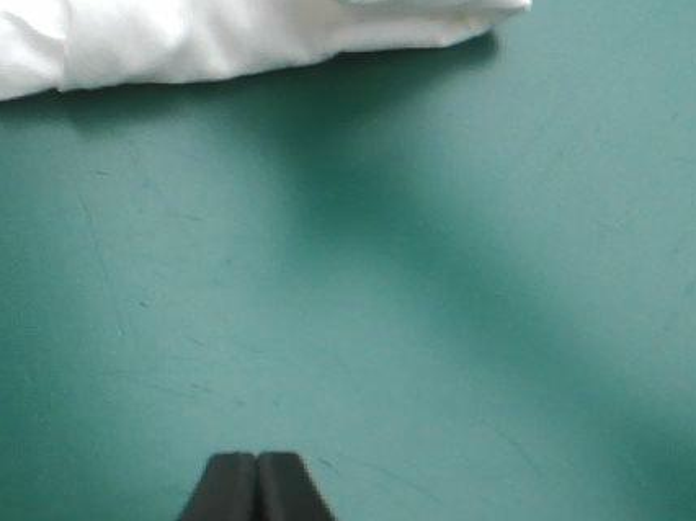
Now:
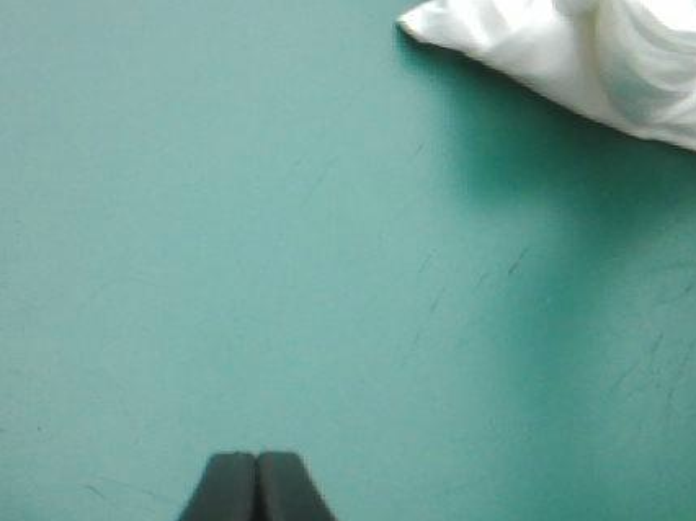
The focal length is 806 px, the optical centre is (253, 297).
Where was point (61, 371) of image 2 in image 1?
[295, 351]
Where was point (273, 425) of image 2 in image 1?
[509, 415]
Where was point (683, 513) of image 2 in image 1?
out of view
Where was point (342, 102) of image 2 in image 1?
[588, 73]
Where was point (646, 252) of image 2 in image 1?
out of view
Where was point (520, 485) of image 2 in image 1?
out of view
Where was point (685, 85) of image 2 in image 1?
out of view
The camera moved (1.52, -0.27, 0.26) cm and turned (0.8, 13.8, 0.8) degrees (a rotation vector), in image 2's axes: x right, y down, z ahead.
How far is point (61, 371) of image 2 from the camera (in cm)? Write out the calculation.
Same point in image 1: (295, 351)
Lens distortion: small
With the camera's turn undone = (295, 351) rotated by (-0.8, -13.8, -0.8) degrees = (100, 364)
Parallax in x = 100 - 61 = 39 px
Pixels from centre = 100 - 253 = -153 px
Depth = (focal length × move right - pixels from centre × move ahead) / parallax = (806 × 1.52 - (-153) × 0.26) / 39 = (1225.12 - (-39.78)) / 39 = 1264.9 / 39 = 32.4 cm
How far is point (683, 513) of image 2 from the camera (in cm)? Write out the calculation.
Same point in image 1: out of view, so can't triangulate
Depth by eye ≈ 40.1 cm
